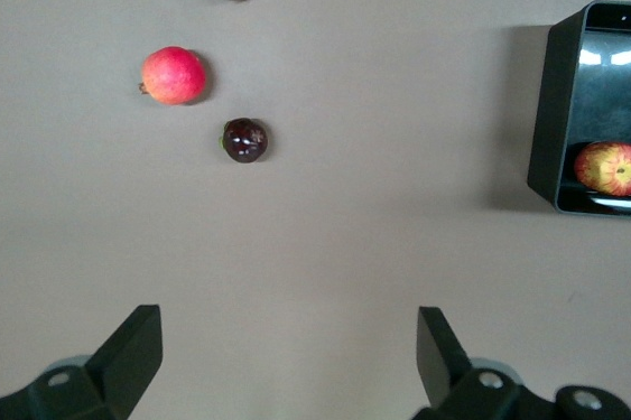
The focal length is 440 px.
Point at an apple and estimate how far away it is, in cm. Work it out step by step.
Pixel: (612, 168)
Opposite edges: (611, 141), (611, 194)
Size in the image = 194 − 141 = 53 px
Real size ≈ 6.6 cm
Depth = focal length × real size ÷ size in the image = 440 × 6.6 ÷ 53 = 54.8 cm
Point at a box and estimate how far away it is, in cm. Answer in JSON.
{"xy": [605, 90], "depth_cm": 57.8}
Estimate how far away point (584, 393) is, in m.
0.097
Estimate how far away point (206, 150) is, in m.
0.628
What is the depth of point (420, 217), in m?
0.623
